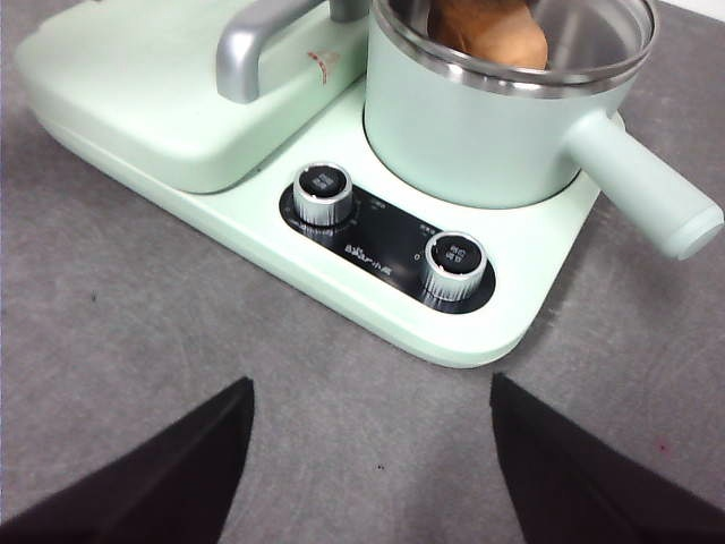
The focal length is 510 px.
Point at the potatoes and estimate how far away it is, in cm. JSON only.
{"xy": [489, 31], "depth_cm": 28.7}
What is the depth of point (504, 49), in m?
0.28
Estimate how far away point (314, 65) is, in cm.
32.3
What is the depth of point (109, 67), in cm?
30.4
